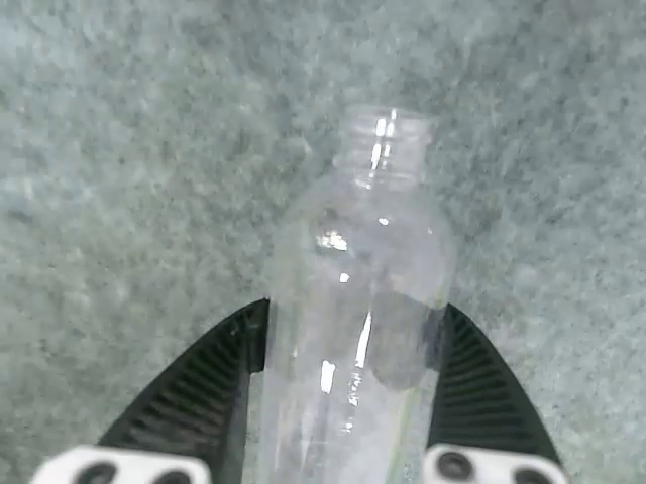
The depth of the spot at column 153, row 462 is 7 centimeters.
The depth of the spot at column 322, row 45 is 13 centimeters.
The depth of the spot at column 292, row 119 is 13 centimeters.
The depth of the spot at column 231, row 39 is 12 centimeters.
